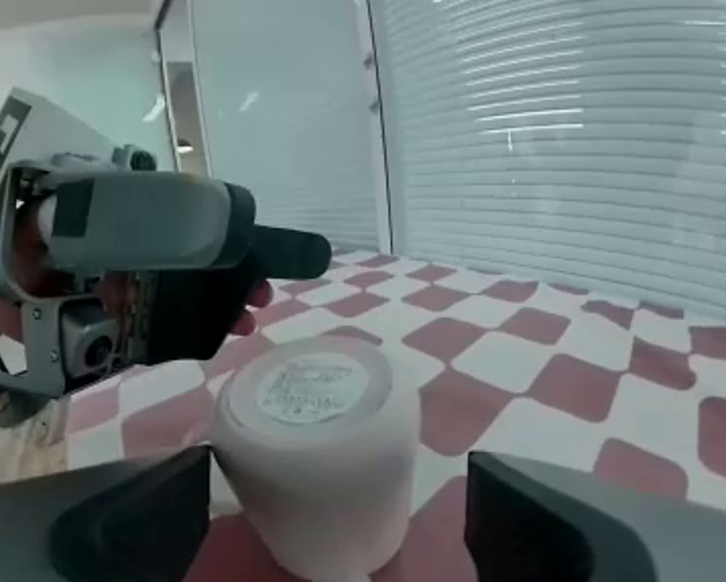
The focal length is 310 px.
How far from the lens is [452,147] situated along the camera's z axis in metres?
0.517

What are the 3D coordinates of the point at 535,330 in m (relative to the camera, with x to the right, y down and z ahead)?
(0.198, 0.044, 0.330)

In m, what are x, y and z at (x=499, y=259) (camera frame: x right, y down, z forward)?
(0.234, -0.055, 0.511)

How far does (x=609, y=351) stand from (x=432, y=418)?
0.707ft

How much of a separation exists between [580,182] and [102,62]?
3.028 meters

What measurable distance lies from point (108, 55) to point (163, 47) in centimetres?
44.2

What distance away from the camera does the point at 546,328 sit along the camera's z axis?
0.331m

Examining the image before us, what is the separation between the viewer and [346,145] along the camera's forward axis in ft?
2.299

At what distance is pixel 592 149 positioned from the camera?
364 mm

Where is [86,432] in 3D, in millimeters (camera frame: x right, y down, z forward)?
(-247, 126, 200)

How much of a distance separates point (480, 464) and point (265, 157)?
1.133 meters

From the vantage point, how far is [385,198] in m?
0.641

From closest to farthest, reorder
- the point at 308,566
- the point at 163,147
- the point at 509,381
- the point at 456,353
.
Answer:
the point at 308,566
the point at 509,381
the point at 456,353
the point at 163,147

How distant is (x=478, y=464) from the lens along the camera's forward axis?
71mm

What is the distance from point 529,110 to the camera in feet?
1.338

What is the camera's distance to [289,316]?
1.293ft

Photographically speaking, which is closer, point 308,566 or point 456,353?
point 308,566

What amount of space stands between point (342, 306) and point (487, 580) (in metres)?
0.366

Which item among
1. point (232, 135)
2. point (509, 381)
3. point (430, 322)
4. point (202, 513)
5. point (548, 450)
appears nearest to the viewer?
point (202, 513)

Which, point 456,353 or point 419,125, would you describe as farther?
point 419,125

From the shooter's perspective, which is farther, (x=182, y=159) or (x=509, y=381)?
(x=182, y=159)

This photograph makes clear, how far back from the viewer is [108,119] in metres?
1.742

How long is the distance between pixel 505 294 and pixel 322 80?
667 mm
